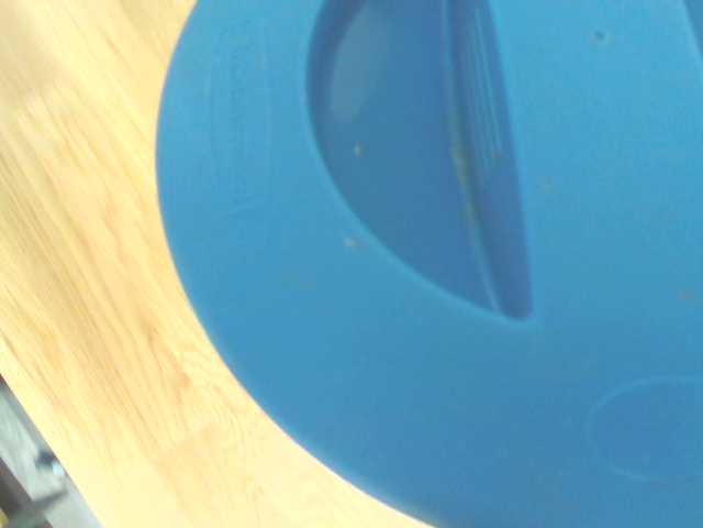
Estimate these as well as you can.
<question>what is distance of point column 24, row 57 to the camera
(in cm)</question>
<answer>44.0 centimetres</answer>
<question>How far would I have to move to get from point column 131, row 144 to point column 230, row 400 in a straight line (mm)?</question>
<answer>180 millimetres</answer>
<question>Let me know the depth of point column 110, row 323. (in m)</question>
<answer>0.439 metres</answer>
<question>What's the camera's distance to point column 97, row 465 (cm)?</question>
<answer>43.4 centimetres</answer>
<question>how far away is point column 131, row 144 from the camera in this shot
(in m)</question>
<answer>0.440 metres</answer>
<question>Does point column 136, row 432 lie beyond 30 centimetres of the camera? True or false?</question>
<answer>true</answer>
